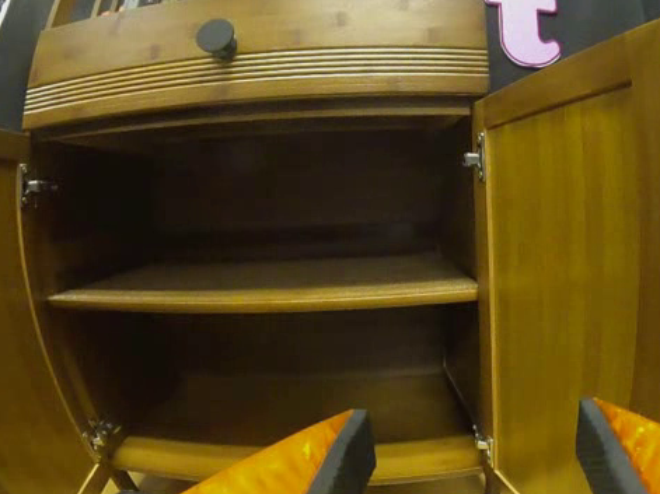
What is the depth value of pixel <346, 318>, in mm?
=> 296 mm.
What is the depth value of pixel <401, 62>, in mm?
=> 149 mm.
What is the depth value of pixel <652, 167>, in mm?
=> 65 mm.
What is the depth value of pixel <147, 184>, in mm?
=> 290 mm.
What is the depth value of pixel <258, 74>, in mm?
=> 150 mm.
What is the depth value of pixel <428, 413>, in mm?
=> 240 mm.
